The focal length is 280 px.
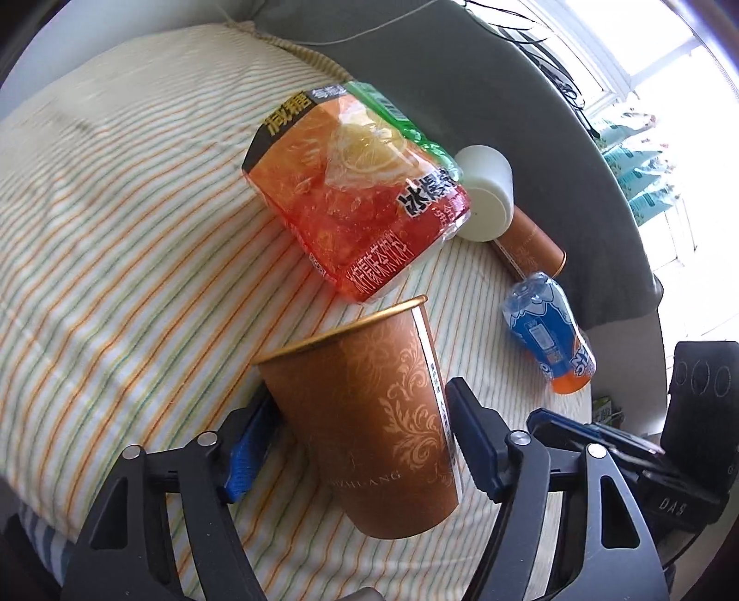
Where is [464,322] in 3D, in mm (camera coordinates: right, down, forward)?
(79, 12, 217)

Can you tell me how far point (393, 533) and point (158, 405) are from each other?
0.345 feet

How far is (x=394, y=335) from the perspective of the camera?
0.081 meters

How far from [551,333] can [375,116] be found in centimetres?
22.5

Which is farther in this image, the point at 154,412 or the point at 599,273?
the point at 599,273

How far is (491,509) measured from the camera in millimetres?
158

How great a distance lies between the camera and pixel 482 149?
247mm

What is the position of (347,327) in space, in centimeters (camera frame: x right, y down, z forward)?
(-0.5, 0.5, 7.6)

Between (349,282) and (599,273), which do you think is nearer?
(349,282)

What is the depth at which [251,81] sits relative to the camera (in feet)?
0.617

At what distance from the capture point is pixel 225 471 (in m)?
0.063

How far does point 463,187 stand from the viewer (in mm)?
216

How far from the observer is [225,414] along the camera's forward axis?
10.2 cm

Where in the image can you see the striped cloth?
[116,231]

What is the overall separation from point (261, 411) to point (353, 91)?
0.706ft

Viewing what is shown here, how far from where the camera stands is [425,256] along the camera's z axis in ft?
0.370

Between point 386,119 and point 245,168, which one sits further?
point 386,119

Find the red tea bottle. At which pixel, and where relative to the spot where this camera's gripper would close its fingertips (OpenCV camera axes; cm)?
(356,194), offset (-0.3, -7.8, -2.7)

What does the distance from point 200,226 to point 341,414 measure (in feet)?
0.384
